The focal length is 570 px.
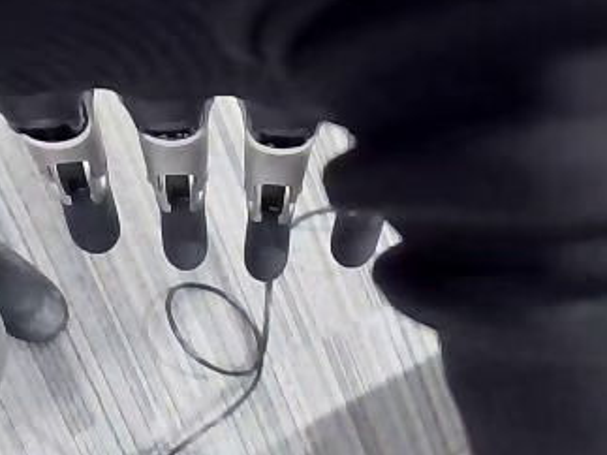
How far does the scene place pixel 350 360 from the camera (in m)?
0.736

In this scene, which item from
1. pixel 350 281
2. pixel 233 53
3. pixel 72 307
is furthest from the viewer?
pixel 350 281

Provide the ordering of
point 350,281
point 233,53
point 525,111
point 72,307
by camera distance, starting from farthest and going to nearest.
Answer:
point 350,281 → point 72,307 → point 233,53 → point 525,111

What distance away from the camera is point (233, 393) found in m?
0.644

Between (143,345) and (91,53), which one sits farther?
(143,345)

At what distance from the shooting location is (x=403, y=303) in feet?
0.237

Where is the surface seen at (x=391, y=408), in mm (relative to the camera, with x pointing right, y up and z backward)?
(121, -247, -761)

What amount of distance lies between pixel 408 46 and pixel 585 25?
1.4 centimetres

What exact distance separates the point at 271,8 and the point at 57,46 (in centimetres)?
3.9

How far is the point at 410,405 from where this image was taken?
30.70 inches

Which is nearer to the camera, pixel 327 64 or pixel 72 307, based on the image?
pixel 327 64

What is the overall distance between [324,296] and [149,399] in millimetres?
257

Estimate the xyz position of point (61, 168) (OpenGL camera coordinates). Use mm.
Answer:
(-61, 15, -143)

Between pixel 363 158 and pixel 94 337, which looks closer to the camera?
pixel 363 158

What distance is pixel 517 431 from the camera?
0.062 m

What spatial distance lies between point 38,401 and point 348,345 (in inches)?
15.16

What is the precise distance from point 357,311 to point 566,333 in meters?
0.703

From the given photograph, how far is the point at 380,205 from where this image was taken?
69 millimetres

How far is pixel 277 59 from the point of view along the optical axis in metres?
0.074

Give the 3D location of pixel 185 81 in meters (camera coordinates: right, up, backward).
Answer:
(-0.019, 0.023, -0.095)

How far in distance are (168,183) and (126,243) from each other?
18.45 inches

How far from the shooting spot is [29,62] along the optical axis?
0.303ft

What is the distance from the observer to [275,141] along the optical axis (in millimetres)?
141
